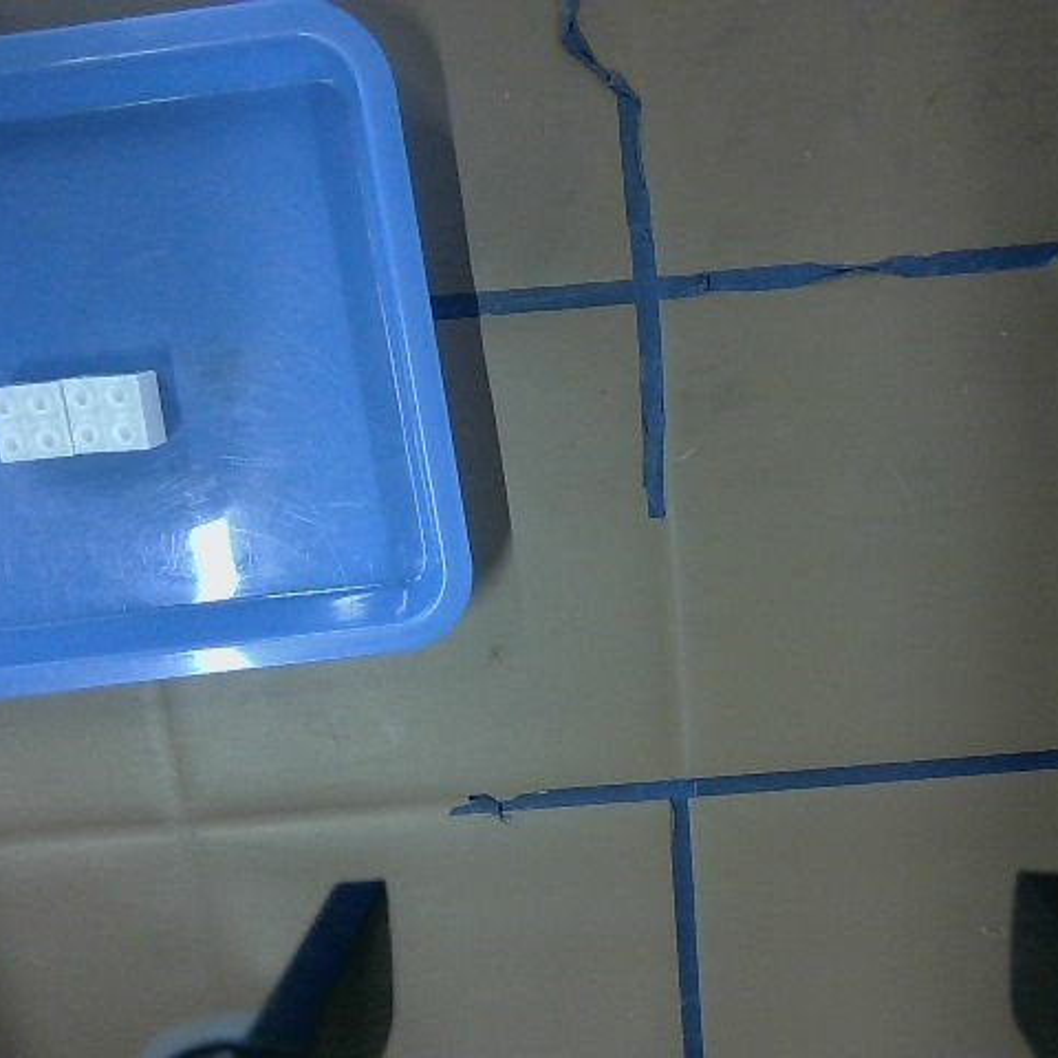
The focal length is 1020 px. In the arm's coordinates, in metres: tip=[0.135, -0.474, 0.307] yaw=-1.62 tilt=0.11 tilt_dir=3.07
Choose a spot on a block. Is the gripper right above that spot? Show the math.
Block: at (25, 413)
Where the gripper would land: (648, 520)
Offset right in the image ≈ -0.264 m
Offset up in the image ≈ 0.056 m
Image right, in the arm's axes = (cos(yaw), sin(yaw)) = (cos(-1.62), sin(-1.62)) = (-0.049, -0.999)
Image up, in the arm's axes = (-sin(yaw), cos(yaw)) = (0.999, -0.049)
Move = offset right × image right + offset up × image up = -0.264 × (-0.049, -0.999) + 0.056 × (0.999, -0.049) = (0.069, 0.261) m
Goal = tip + move = (0.135, -0.474) + (0.069, 0.261) = (0.204, -0.213) m
Length of the move = √(0.069² + 0.261²) = 0.270 m
Lined up (within 0.02 m)? 0.270 ≥ 0.02, so no
